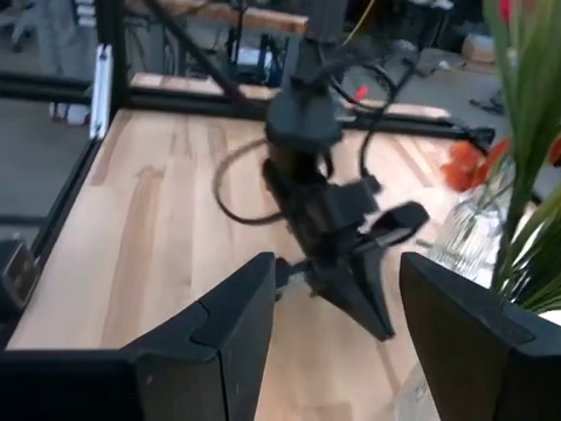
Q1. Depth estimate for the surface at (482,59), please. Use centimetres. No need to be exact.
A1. 520

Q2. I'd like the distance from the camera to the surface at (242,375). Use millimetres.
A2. 73

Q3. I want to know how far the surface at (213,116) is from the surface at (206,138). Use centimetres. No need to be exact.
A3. 9

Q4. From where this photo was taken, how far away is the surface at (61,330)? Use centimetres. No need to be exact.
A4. 34

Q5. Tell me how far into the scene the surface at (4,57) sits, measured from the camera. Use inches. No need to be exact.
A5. 111

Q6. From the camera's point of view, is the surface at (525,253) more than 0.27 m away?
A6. No

